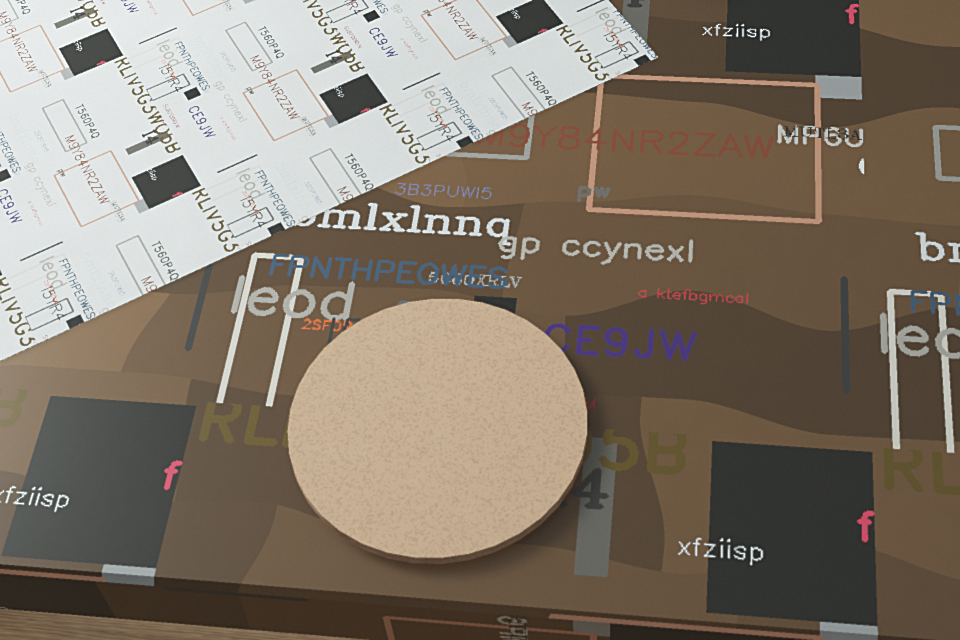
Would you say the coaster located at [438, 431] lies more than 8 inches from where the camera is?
yes
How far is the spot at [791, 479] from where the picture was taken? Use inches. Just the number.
17.8
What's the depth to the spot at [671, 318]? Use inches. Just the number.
19.1
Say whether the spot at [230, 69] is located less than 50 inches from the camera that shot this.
yes
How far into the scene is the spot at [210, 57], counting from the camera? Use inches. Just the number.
22.0
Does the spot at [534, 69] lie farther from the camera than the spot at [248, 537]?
yes
